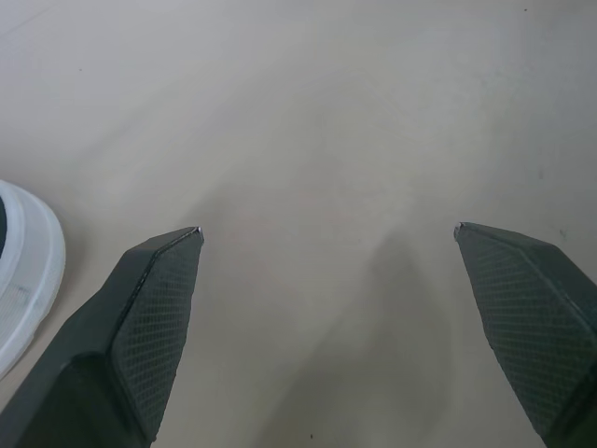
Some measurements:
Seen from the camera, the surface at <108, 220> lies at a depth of 6.1 in.
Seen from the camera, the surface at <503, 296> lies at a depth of 3.1 in.
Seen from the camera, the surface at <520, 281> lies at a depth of 2.8 in.
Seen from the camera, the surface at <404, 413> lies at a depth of 4.3 in.
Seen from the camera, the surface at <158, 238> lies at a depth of 3.4 in.
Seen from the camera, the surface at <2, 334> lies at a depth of 4.6 in.
